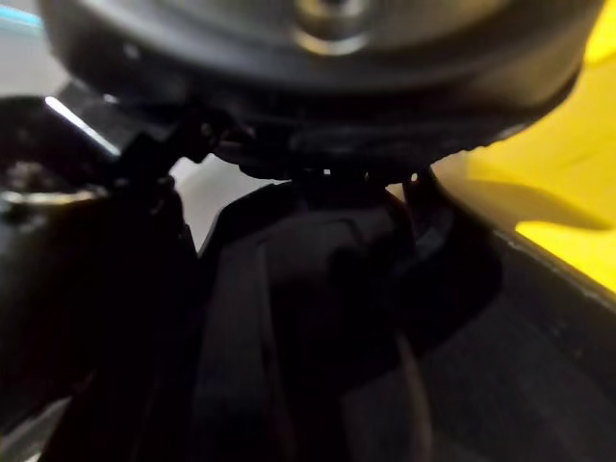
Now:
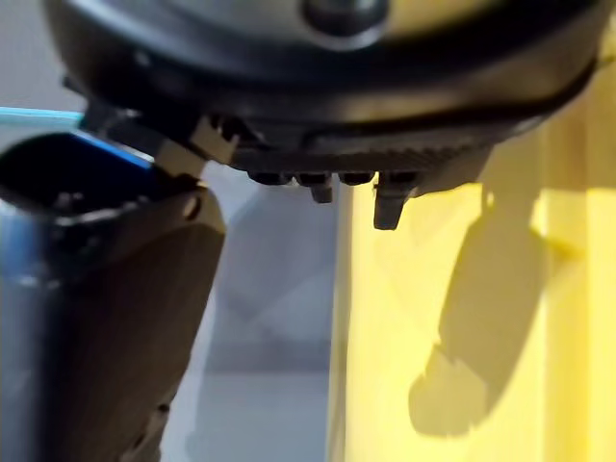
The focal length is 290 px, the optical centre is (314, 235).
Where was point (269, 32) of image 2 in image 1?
moved
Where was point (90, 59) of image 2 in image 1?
on the gripper
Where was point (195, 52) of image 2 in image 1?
moved
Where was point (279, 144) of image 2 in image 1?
on the gripper
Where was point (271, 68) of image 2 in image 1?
moved
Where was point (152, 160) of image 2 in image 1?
moved
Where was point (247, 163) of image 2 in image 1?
on the gripper
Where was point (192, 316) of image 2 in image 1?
on the gripper
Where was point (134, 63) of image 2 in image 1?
on the gripper
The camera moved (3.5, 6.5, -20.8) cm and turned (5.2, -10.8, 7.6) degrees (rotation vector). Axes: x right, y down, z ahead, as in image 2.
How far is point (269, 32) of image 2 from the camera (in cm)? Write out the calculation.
In image 1: it moved, so can't triangulate
Depth ≈ 4.6 cm
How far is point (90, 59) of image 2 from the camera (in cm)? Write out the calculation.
In image 1: it moves with the camera, so can't triangulate
Depth ≈ 5.1 cm
